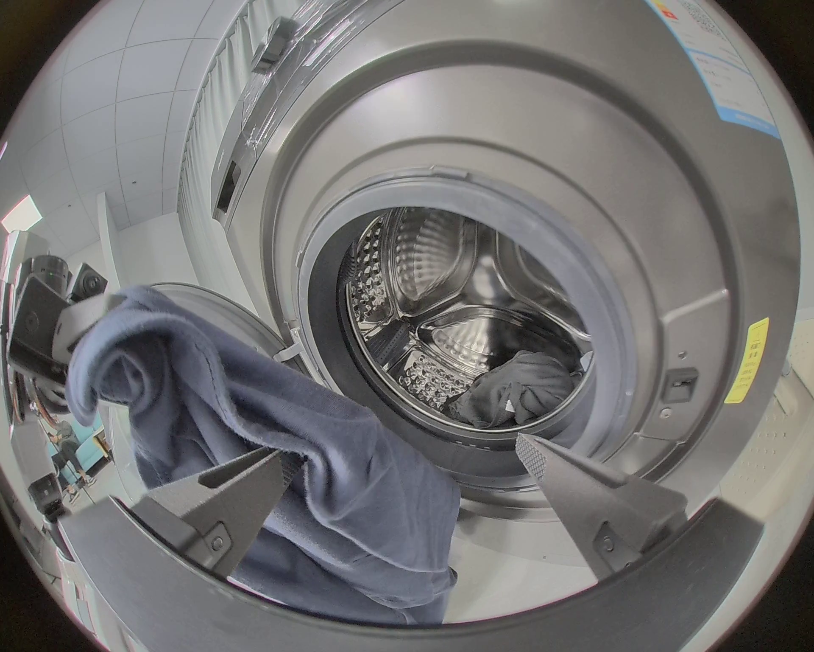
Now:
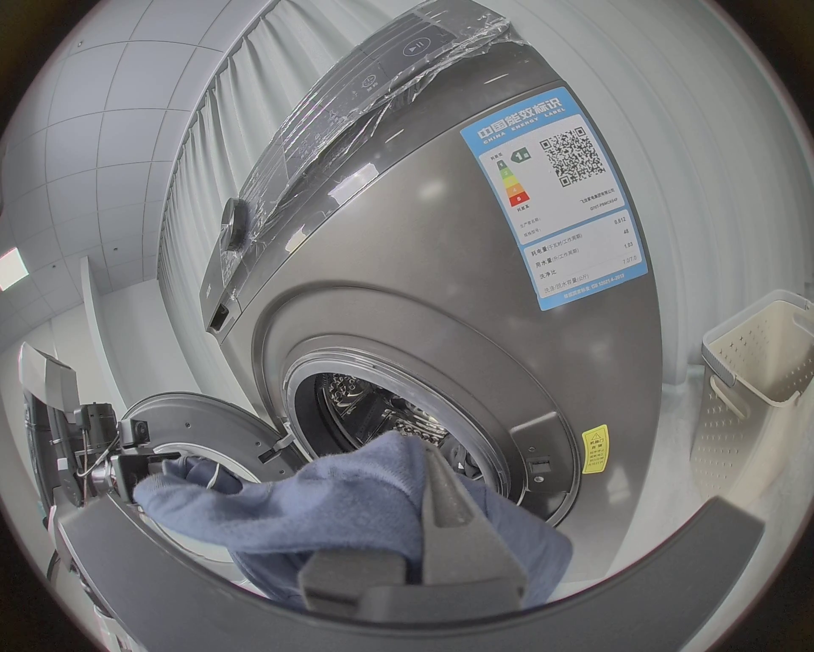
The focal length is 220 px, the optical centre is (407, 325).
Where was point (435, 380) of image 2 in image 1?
[571, 208]
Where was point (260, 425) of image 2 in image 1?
[260, 327]
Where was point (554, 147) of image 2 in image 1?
out of view
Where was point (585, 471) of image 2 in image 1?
[728, 400]
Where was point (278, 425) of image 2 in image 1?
[283, 330]
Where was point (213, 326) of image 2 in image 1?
[220, 207]
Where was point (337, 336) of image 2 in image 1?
[400, 150]
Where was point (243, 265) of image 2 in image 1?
[274, 84]
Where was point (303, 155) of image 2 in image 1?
out of view
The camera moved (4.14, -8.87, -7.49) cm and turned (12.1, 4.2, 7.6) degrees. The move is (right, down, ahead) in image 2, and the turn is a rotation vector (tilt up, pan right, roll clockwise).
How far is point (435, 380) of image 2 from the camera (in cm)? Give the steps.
Same point in image 1: (571, 208)
Lens distortion: too large to triangulate
Depth by eye ≈ 17.1 cm
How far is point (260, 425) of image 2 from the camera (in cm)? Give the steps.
Same point in image 1: (260, 327)
Lens distortion: too large to triangulate
Depth by eye ≈ 31.9 cm
